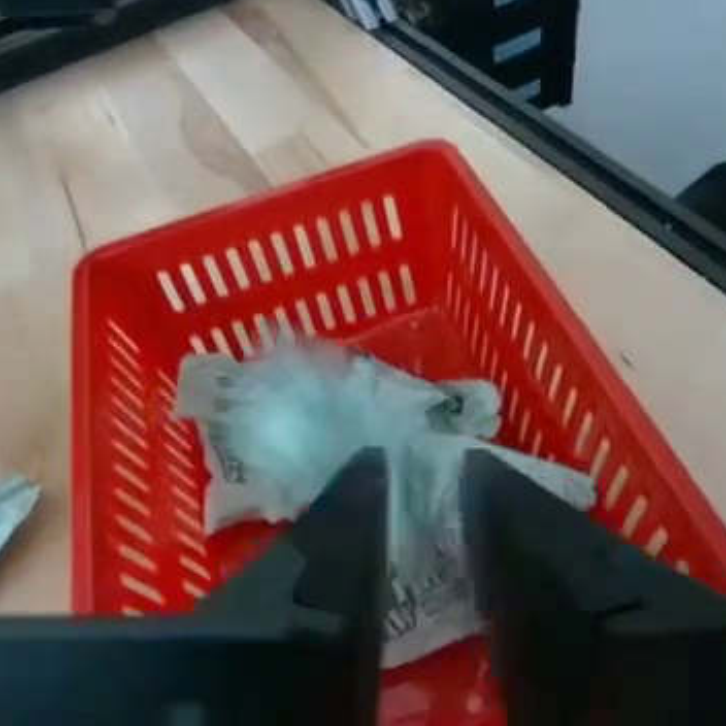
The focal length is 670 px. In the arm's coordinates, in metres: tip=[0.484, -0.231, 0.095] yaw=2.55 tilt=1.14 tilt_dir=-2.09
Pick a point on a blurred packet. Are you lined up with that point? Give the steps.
Blurred packet: at (281, 403)
Where the gripper would land if lowered vertically: (451, 630)
Error right in the image ≈ -0.040 m
Error up in the image ≈ 0.058 m
Image right, in the arm's axes = (cos(yaw), sin(yaw)) = (cos(2.55), sin(2.55)) = (-0.830, 0.558)
Image up, in the arm's axes = (-sin(yaw), cos(yaw)) = (-0.558, -0.830)
Move = error right × image right + error up × image up = -0.040 × (-0.830, 0.558) + 0.058 × (-0.558, -0.830) = (0.001, -0.070) m
Target = tip + move = (0.484, -0.231) + (0.001, -0.070) = (0.485, -0.301) m
Length of the move = √(0.001² + (-0.070)²) = 0.070 m
Lined up (within 0.02 m)? 0.070 ≥ 0.02, so no
